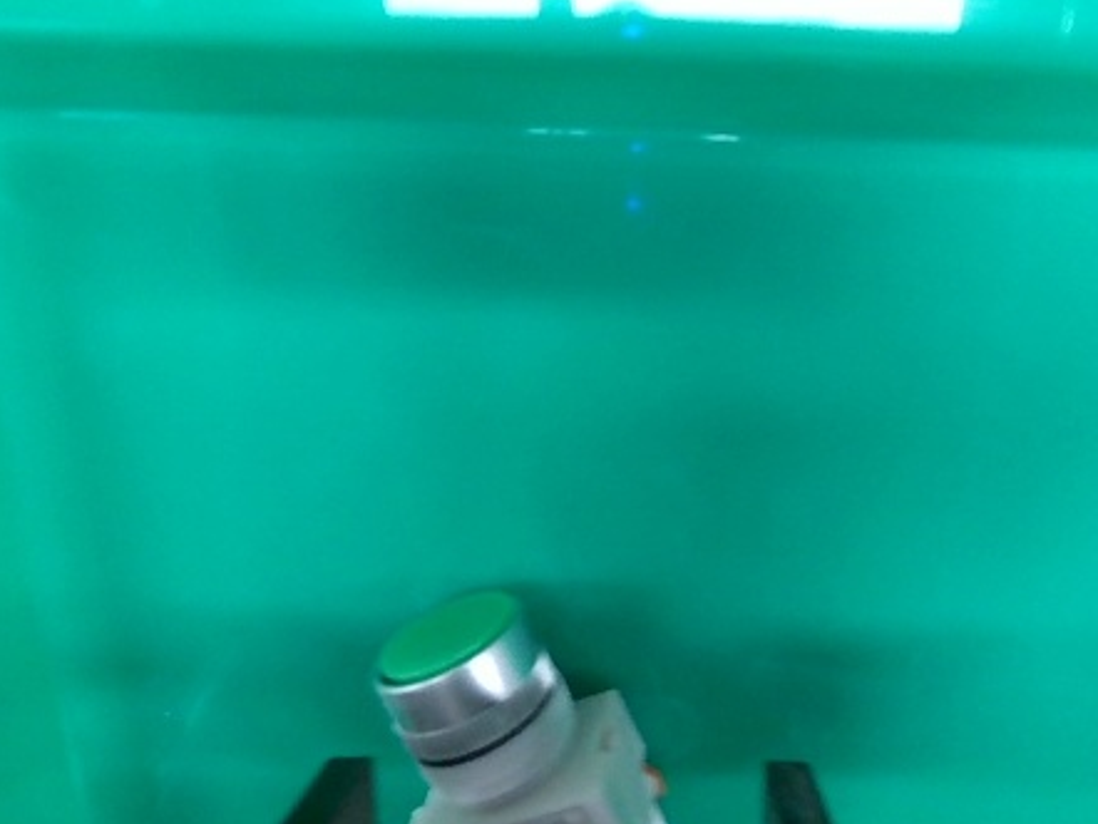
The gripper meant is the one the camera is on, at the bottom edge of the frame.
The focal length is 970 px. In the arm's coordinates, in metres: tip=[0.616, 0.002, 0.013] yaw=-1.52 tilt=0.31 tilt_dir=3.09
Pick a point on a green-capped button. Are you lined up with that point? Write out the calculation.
Green-capped button: pixel (495, 763)
Going straight down, the gripper lands at: (568, 804)
Error right in the picture ~ -0.010 m
Error up in the picture ~ 0.017 m
Picture right, in the arm's axes = (cos(yaw), sin(yaw)) = (cos(-1.52), sin(-1.52)) = (0.051, -0.999)
Picture up, in the arm's axes = (-sin(yaw), cos(yaw)) = (0.999, 0.051)
Move = error right * picture right + error up * picture up = -0.010 * (0.051, -0.999) + 0.017 * (0.999, 0.051) = (0.016, 0.011) m
Goal = tip + move = (0.616, 0.002) + (0.016, 0.011) = (0.632, 0.013) m
Distance to move = sqrt(0.016**2 + 0.011**2) = 0.019 m
Lined up (within 0.02 m)? 0.019 < 0.02, so yes
